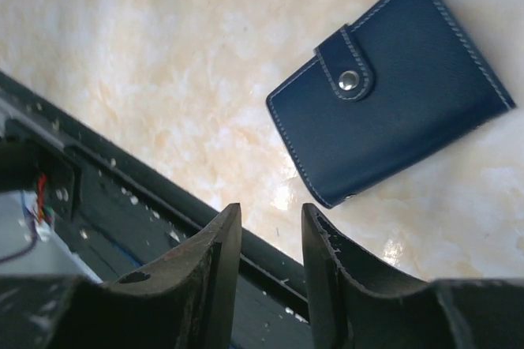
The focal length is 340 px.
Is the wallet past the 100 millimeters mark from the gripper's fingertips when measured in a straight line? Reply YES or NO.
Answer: NO
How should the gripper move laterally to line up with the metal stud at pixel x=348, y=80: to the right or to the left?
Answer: right
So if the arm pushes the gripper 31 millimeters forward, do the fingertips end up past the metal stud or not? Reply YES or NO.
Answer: NO
